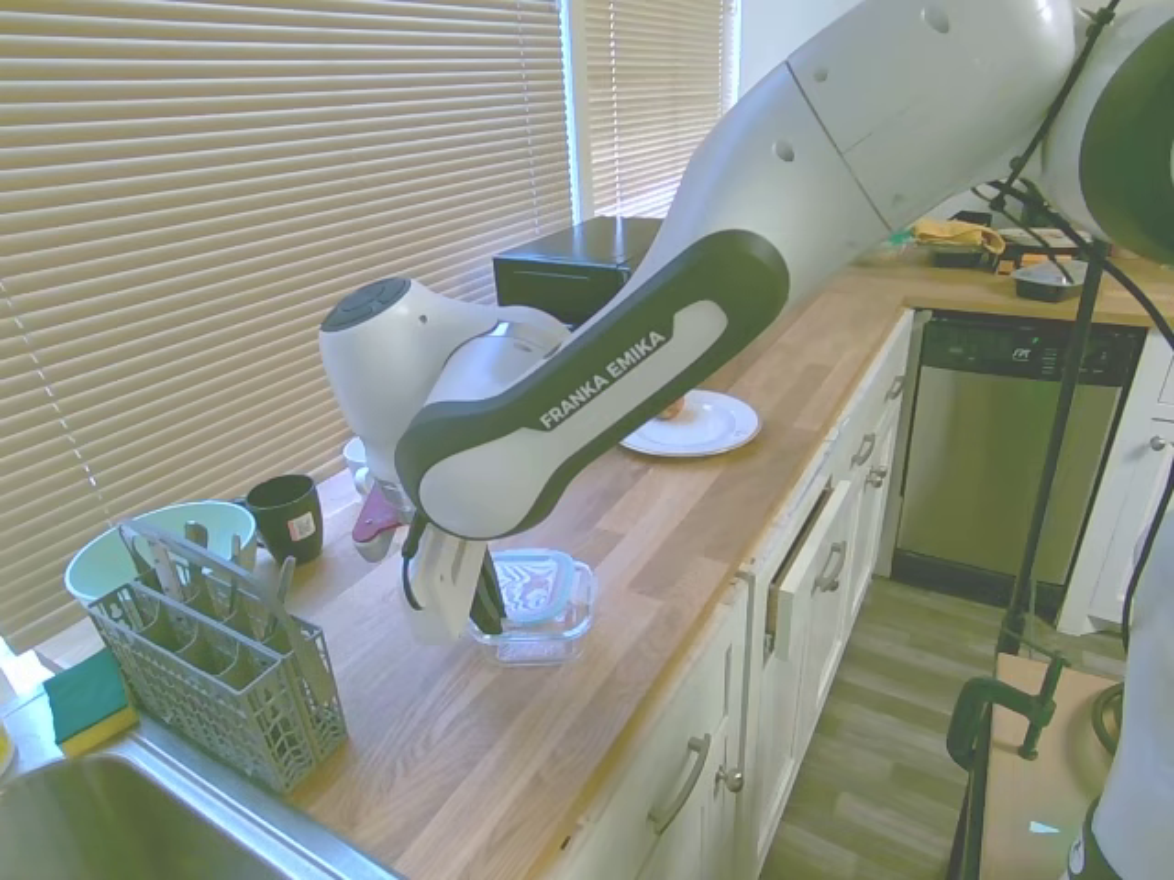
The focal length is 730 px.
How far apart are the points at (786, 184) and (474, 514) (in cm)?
24.7
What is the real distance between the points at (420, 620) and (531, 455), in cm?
21.2
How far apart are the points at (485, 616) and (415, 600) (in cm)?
16.4
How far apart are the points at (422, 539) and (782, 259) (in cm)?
32.8
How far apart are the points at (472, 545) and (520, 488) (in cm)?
20.7
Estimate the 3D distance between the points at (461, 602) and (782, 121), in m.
0.407
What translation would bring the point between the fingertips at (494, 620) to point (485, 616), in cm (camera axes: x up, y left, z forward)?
0.9, 0.6, -2.2
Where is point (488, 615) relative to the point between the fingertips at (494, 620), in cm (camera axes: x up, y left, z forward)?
1.1, 0.2, -2.5
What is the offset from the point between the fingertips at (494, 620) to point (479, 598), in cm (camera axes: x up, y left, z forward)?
3.2, 0.7, -4.7
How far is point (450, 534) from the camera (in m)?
0.565
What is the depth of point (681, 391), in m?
0.396
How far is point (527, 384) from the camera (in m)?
0.407
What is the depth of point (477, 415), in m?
0.410
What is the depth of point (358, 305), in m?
0.495
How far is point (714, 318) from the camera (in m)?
0.373
